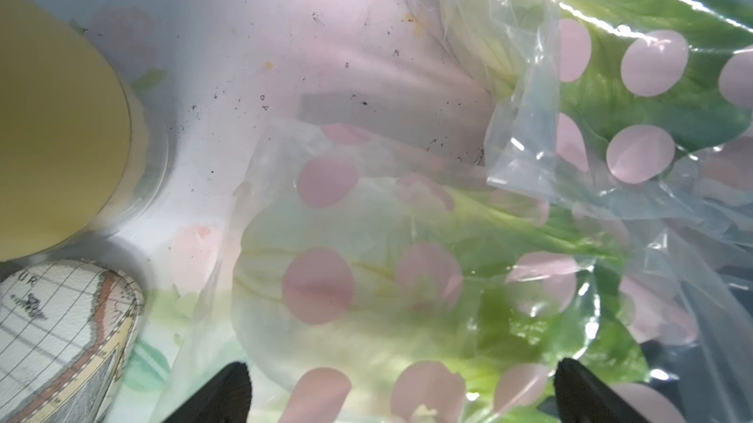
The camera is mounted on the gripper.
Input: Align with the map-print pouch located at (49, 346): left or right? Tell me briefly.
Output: In this image, the map-print pouch located at (49, 346) sits on the gripper's left.
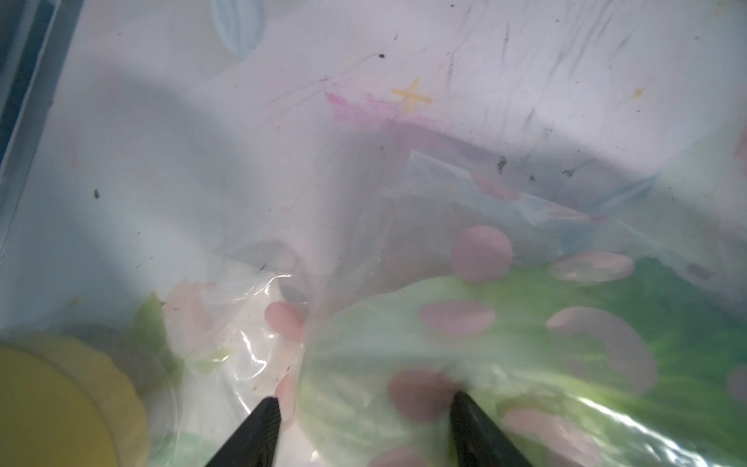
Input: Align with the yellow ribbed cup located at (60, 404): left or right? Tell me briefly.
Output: In this image, the yellow ribbed cup located at (60, 404) sits on the gripper's left.
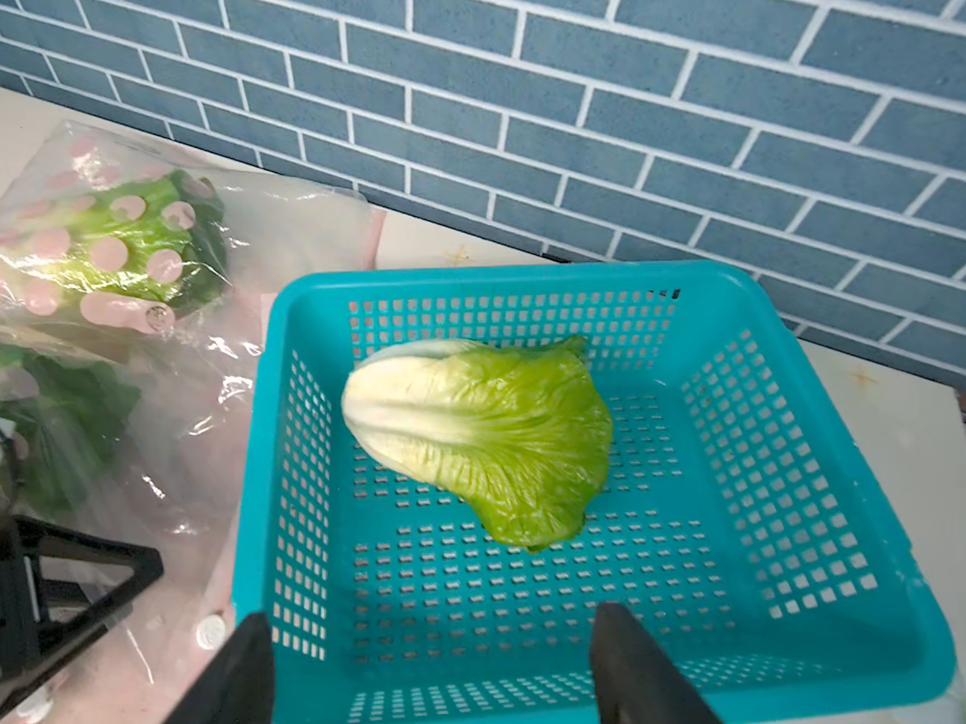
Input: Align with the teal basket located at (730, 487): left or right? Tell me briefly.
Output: In this image, the teal basket located at (730, 487) sits on the gripper's right.
